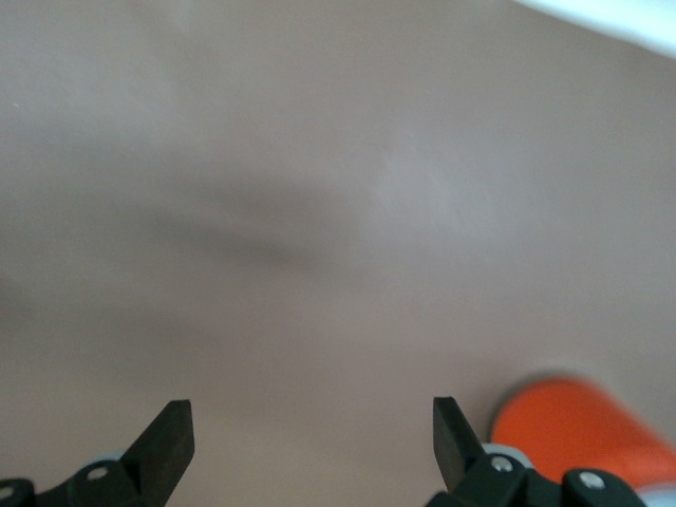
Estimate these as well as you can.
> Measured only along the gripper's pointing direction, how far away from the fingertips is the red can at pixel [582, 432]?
24.6 centimetres.
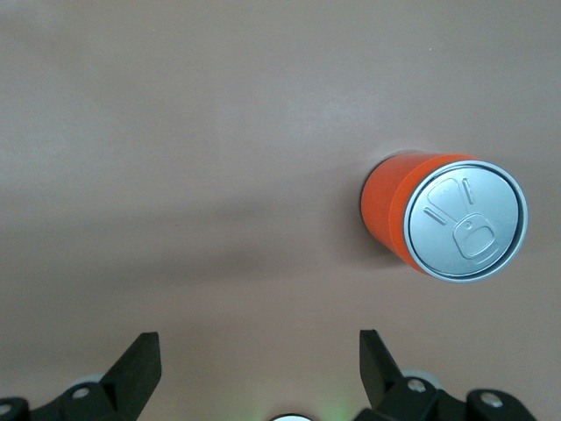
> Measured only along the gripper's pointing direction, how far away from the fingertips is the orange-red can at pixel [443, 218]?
28.3 centimetres.
